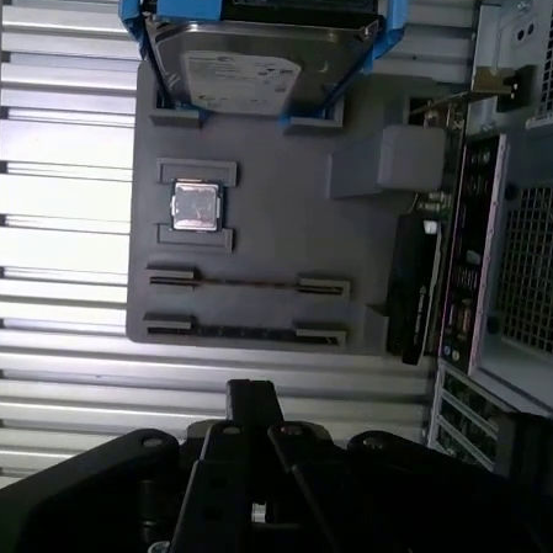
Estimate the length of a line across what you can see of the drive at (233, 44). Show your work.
True size ≈ 11.1 cm
Edge pixels: (131, 34), (375, 58)
Size in pixels = √((375 - 131)² + (58 - 34)²) = 245 px
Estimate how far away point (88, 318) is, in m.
0.370
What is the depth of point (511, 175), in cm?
29.1
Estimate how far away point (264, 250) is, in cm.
35.6
